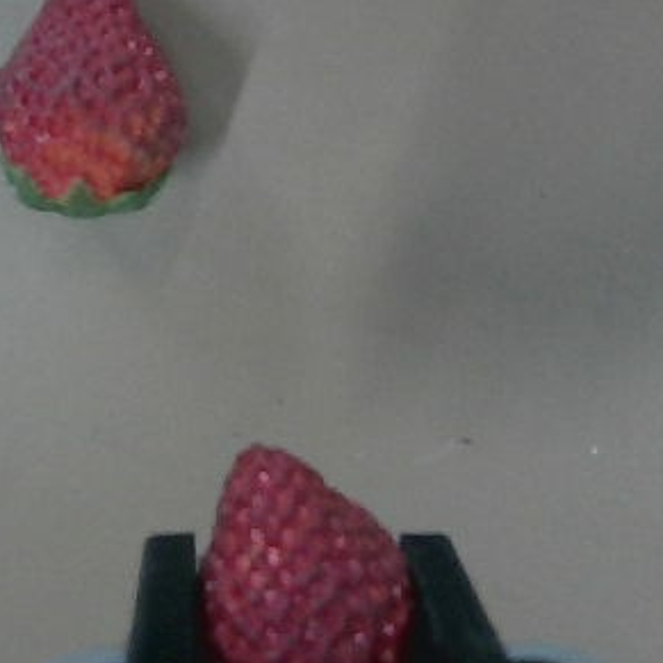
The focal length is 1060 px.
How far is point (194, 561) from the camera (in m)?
0.151
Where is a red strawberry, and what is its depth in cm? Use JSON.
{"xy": [301, 575], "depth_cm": 12.9}
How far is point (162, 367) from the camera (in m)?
0.211
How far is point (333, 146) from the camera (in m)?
0.189
